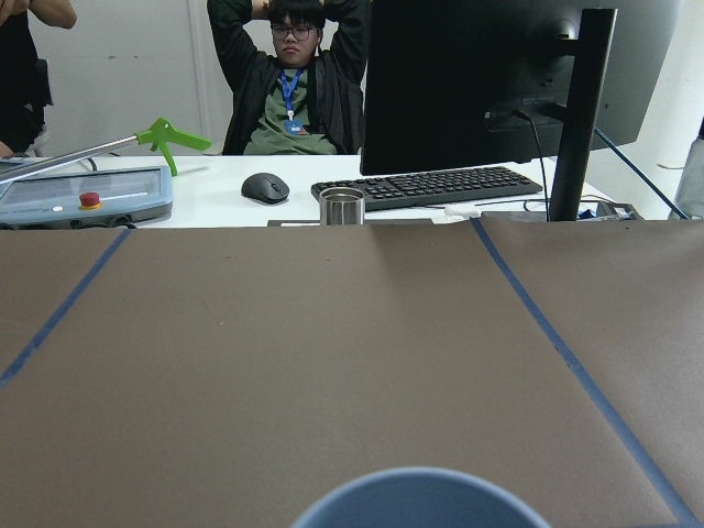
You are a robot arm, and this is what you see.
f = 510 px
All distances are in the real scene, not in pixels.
<question>Measure the point at 384,102 to the point at 513,41, straight line.</question>
<answer>approx. 7.4 in</answer>
<question>Please identify which of the point at 589,461 and the point at 209,53 is nearest the camera.</question>
<answer>the point at 589,461</answer>
<question>So how far away from us is the point at 262,482 in this picture?</question>
<answer>approx. 10.8 in</answer>
<question>dist the point at 259,455 to the point at 428,460?</question>
<answer>approx. 3.8 in</answer>
